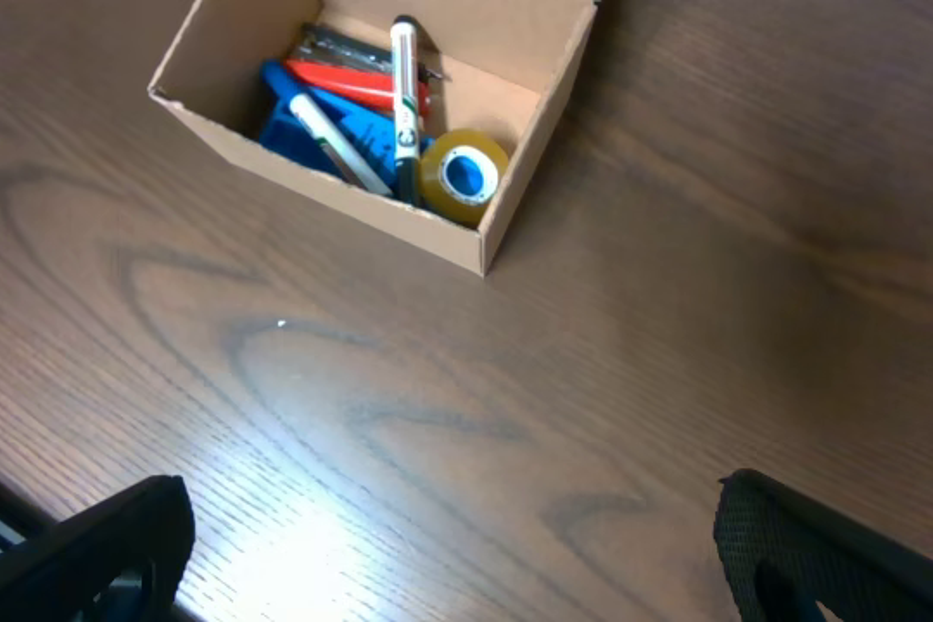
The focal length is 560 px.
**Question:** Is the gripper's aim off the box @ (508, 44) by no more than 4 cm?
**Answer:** no

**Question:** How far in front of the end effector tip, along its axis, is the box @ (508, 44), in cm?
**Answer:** 30.4

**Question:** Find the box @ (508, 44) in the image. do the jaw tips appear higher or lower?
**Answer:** lower

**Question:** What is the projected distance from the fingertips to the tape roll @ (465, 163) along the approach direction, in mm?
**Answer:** 270

